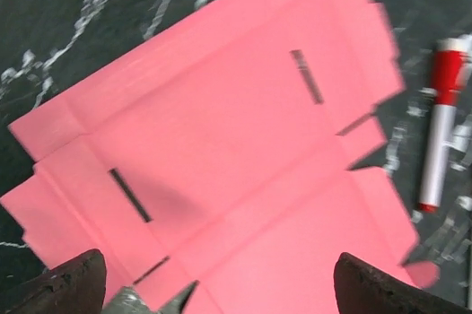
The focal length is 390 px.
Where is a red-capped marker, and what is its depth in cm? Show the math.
Pixel: (449, 56)
Edges: (431, 211), (451, 39)
Size in pixels = √((451 - 431)² + (211 - 39)²) = 173 px
Physical size ≈ 11.2 cm
Depth = focal length · physical size / size in pixels = 390 · 11.2 / 173 = 25.2 cm
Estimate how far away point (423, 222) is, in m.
0.27
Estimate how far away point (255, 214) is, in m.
0.23
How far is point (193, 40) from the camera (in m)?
0.21
